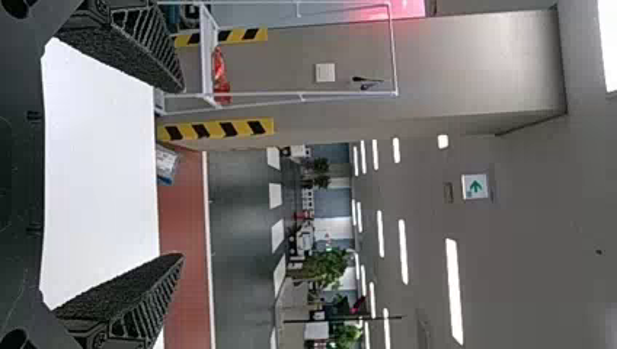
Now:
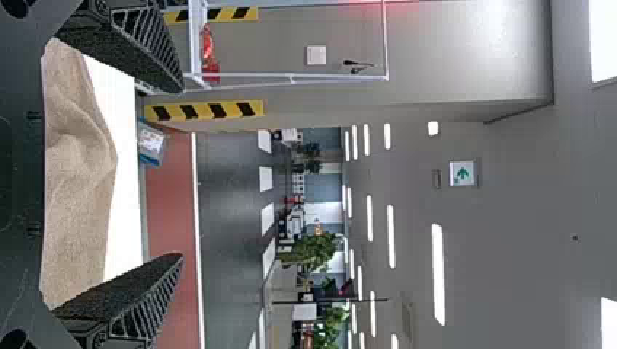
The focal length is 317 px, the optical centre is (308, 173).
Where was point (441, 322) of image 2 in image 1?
[459, 340]
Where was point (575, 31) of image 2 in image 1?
[585, 41]
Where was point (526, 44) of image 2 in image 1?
[535, 56]
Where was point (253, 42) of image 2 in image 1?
[263, 62]
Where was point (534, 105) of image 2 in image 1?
[546, 116]
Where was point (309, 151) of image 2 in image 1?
[317, 167]
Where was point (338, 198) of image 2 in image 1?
[348, 213]
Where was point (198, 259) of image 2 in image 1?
[210, 277]
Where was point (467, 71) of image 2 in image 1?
[477, 84]
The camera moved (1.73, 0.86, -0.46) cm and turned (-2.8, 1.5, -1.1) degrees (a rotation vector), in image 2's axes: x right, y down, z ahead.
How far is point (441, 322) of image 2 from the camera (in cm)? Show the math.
Same point in image 1: (459, 340)
Lens distortion: small
Corrected for the turn = (459, 340) rotated by (2.8, -1.5, 1.1) degrees = (443, 322)
Disparity in x = 443 - 441 = 2 px, too small to triangulate
Depth by eye: about 393.7 cm
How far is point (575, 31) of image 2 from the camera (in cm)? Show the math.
Same point in image 1: (585, 41)
Lens distortion: small
Corrected for the turn = (585, 41) rotated by (2.8, -1.5, 1.1) degrees = (579, 31)
Disparity in x = 579 - 575 = 4 px, too small to triangulate
Depth by eye: about 185.4 cm
